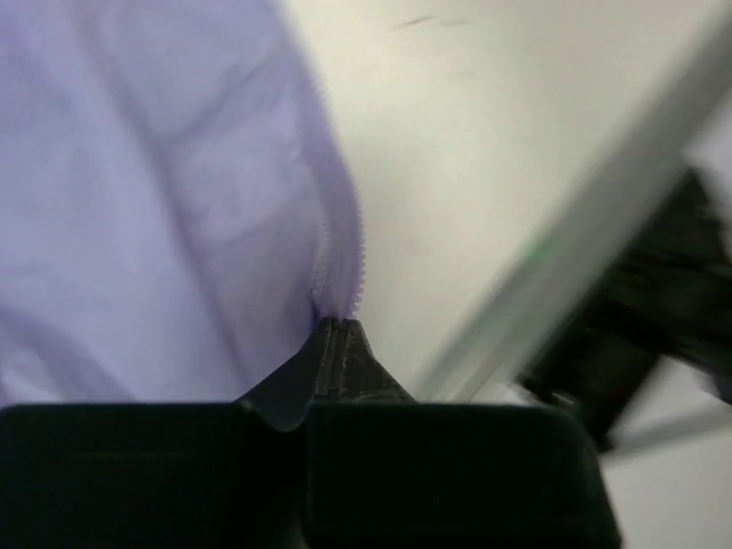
(1) Give a pixel on a metal rail, and its distance along the optical axis in centimetres.
Solution: x=572, y=252, 30cm
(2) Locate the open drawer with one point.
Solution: This photo doesn't show any open drawer.
(3) For this image, determine the depth of the point at x=487, y=318. Round it.
Solution: The estimated depth of the point at x=487, y=318 from the camera is 29cm.
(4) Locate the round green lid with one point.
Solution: The camera can't see the round green lid from here.
